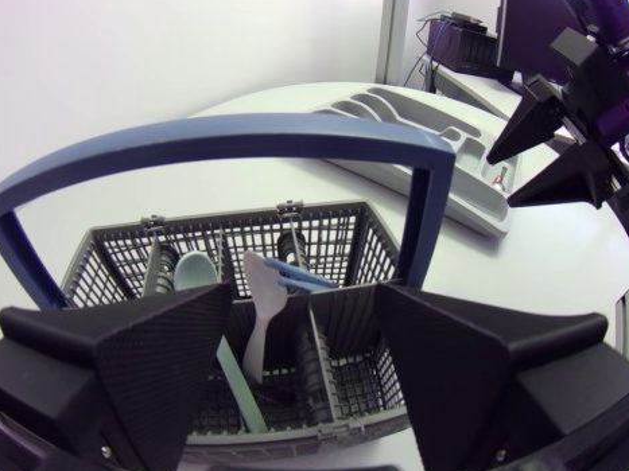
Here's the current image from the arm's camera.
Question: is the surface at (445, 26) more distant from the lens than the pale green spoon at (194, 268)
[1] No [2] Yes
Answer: 2

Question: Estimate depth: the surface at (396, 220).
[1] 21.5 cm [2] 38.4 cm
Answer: 2

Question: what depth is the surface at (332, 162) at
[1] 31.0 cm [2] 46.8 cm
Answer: 2

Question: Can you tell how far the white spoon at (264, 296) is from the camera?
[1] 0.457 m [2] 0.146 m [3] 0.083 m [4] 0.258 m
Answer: 2

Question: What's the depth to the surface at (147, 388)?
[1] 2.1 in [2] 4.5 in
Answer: 1

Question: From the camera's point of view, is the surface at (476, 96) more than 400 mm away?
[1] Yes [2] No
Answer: 1

